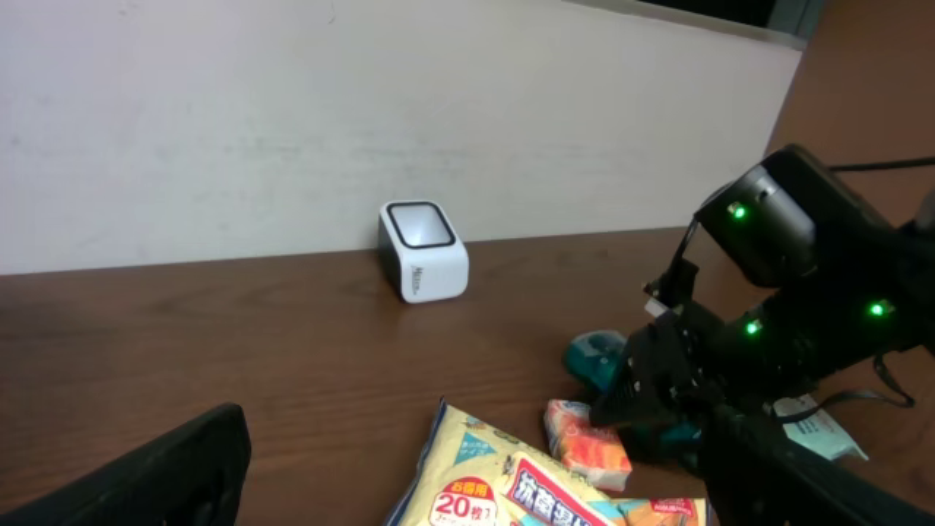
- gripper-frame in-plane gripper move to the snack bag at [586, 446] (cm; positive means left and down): (-9, 22)
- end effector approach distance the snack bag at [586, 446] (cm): 20
